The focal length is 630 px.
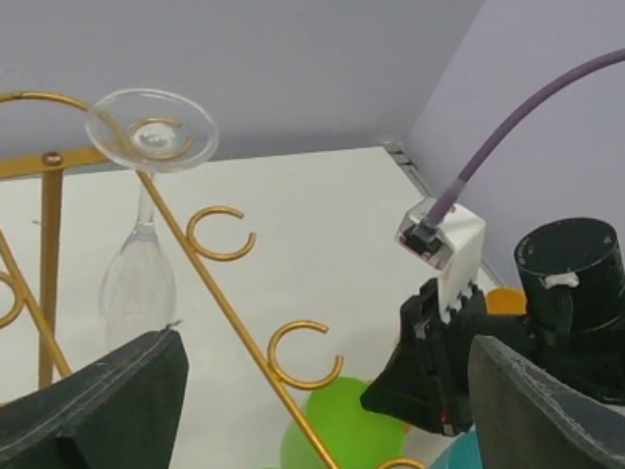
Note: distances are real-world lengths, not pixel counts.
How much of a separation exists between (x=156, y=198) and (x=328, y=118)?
0.702 metres

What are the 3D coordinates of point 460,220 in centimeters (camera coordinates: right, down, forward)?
(9.6, -0.9, 40.6)

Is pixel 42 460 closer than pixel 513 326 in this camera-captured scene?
Yes

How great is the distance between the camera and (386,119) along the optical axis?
1.082 metres

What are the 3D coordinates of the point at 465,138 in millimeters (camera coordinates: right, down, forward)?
(253, -157, 1039)

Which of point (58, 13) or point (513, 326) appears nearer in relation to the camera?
point (513, 326)

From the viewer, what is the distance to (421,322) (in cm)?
40.8

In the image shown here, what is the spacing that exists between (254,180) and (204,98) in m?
0.128

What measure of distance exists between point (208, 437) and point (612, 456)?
0.575m

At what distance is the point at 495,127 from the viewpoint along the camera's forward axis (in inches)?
38.89

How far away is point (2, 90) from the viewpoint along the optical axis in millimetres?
701

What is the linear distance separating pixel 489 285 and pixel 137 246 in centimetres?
64.7

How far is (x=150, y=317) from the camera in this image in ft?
1.482

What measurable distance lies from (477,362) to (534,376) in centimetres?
2.5

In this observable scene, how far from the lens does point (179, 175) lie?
2.781ft

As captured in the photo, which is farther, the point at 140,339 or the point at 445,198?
the point at 445,198

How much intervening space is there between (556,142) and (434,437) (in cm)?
47.4

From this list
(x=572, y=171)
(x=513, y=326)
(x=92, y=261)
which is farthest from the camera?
(x=572, y=171)

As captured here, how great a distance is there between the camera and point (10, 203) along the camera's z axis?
2.374 ft

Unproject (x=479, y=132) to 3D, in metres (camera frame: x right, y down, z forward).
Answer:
(0.270, -0.164, 1.013)

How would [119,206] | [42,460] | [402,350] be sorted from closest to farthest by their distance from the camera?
[42,460]
[402,350]
[119,206]

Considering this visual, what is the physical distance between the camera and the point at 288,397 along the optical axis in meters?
0.274

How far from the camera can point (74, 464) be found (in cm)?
8.9
